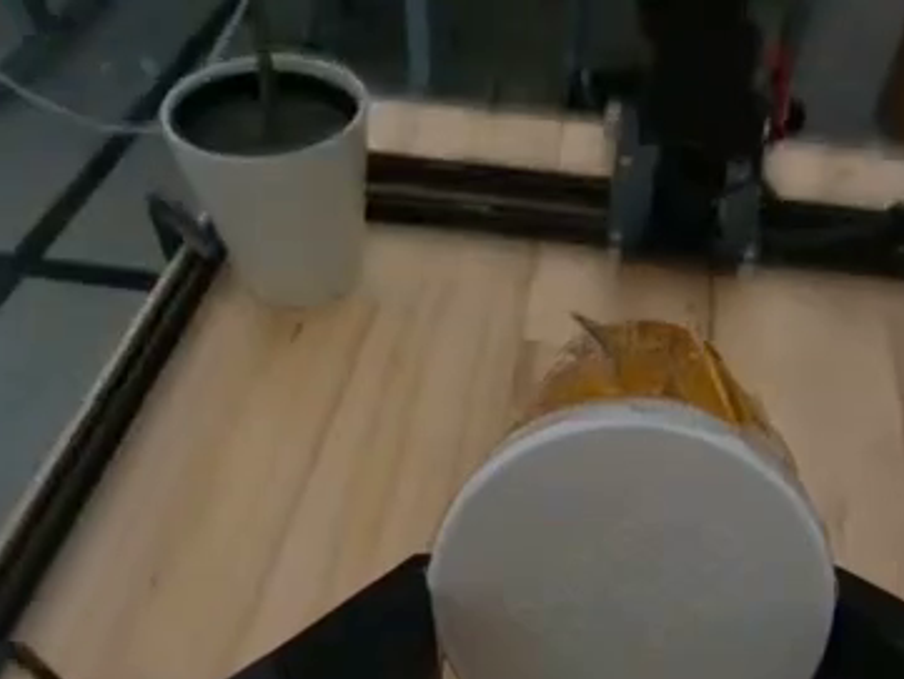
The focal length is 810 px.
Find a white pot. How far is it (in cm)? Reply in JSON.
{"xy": [279, 199], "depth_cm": 53.2}
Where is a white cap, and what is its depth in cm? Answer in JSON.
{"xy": [629, 577], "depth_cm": 9.8}
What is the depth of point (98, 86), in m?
2.42
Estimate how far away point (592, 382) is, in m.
0.11
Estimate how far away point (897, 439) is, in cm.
57.0
